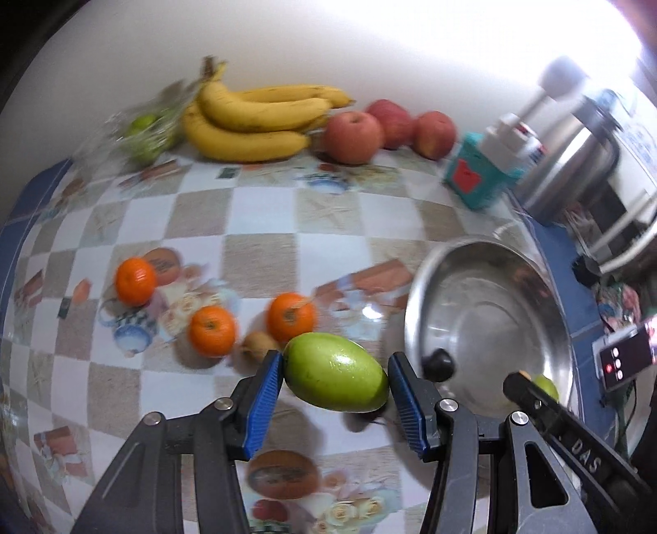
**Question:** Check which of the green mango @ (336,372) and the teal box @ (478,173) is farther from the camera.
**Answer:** The teal box.

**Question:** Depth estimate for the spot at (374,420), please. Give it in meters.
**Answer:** Approximately 0.17 meters.

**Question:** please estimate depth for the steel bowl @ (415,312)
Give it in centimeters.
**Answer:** Approximately 18 centimeters.

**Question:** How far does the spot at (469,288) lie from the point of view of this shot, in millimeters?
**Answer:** Approximately 235 millimeters.

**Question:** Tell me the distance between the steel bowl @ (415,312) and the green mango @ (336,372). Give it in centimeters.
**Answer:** Approximately 10 centimeters.

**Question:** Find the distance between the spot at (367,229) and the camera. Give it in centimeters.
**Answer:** Approximately 24 centimeters.

